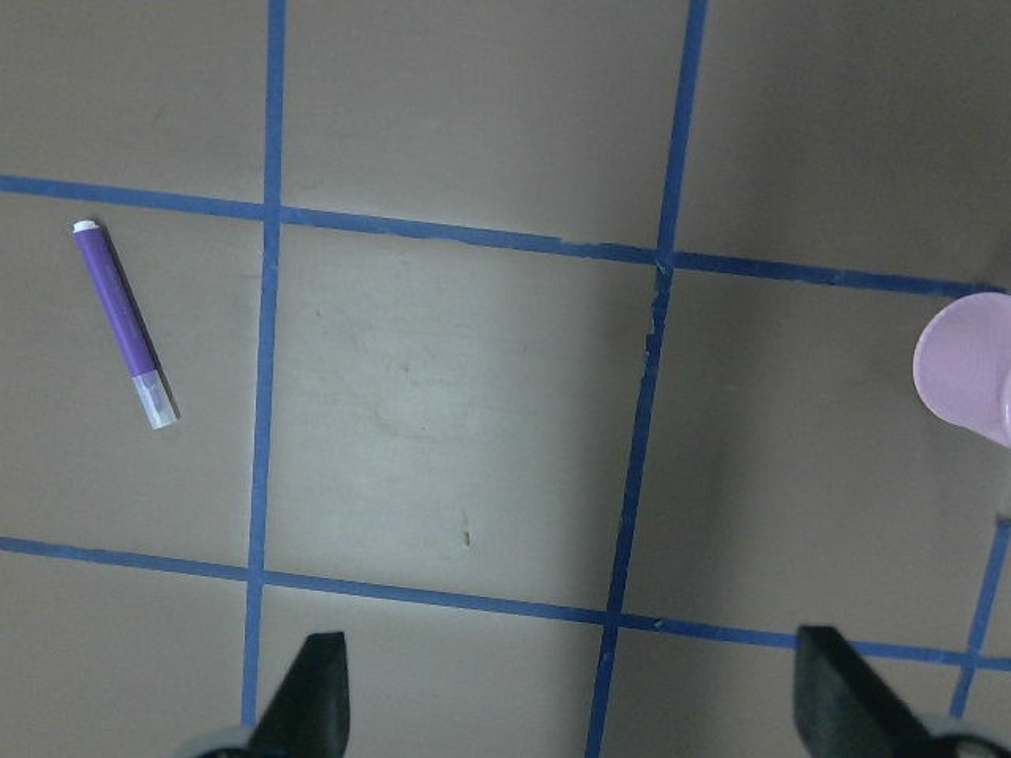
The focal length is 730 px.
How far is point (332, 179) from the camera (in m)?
0.441
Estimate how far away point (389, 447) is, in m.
0.473
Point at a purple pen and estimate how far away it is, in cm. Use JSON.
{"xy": [89, 237], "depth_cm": 44.2}
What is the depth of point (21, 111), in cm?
44.0
